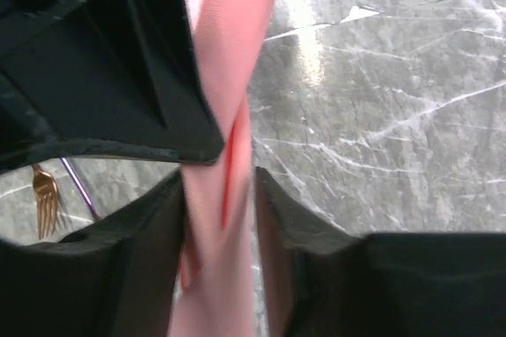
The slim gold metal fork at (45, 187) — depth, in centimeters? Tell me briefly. The distance between the lens and the slim gold metal fork at (45, 187) is 31.5 centimeters.
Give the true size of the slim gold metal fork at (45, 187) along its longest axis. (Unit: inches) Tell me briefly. The longest visible dimension of the slim gold metal fork at (45, 187) is 2.3 inches.
